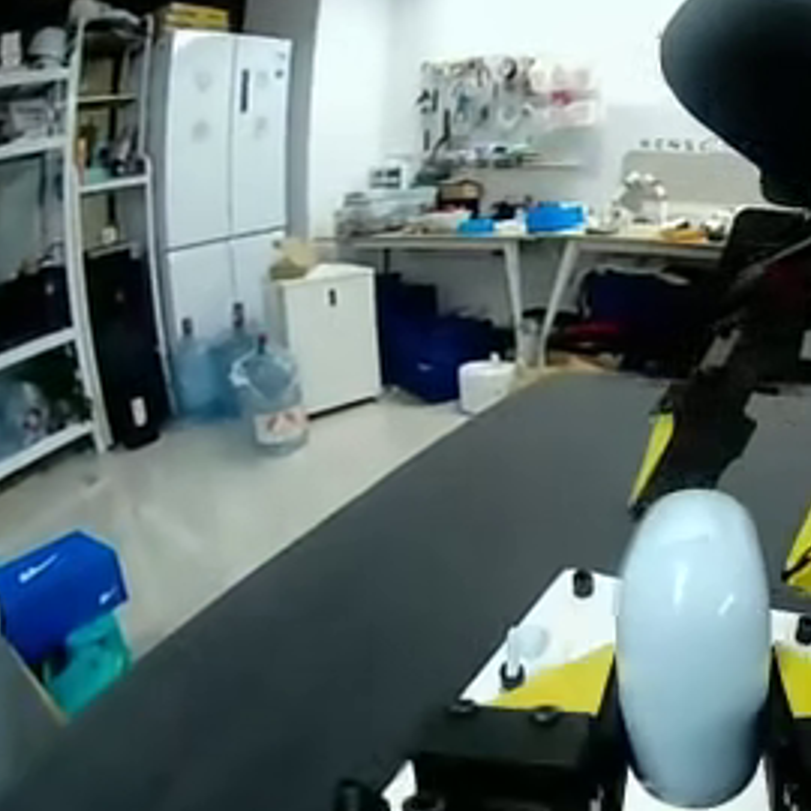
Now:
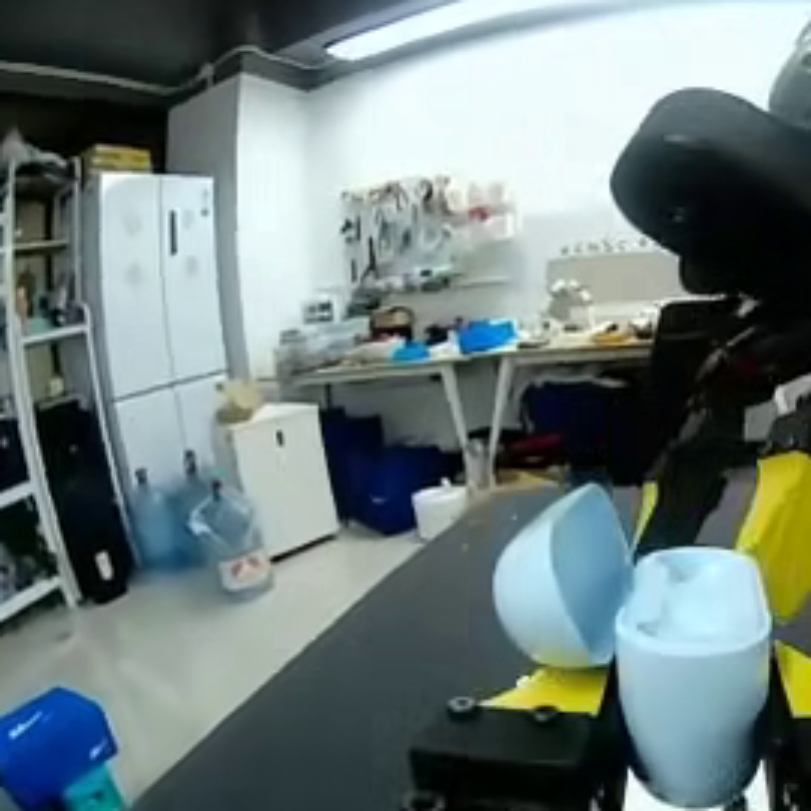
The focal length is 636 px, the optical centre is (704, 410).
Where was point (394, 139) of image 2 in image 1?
[483, 15]
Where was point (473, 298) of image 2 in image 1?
[545, 179]
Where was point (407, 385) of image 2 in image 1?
[467, 258]
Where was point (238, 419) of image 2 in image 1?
[292, 276]
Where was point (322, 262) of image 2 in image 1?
[396, 130]
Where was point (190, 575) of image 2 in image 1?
[225, 425]
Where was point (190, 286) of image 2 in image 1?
[257, 145]
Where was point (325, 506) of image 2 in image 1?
[370, 368]
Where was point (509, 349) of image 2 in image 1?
[575, 233]
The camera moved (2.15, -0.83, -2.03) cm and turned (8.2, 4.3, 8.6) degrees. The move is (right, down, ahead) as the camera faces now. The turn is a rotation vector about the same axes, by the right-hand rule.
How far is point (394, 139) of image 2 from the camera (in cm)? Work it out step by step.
Match in image 1: (483, 15)
Lens distortion: too large to triangulate
Depth ≈ 315.0 cm
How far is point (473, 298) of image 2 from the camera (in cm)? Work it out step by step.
Match in image 1: (545, 179)
Lens distortion: too large to triangulate
Depth ≈ 323.9 cm
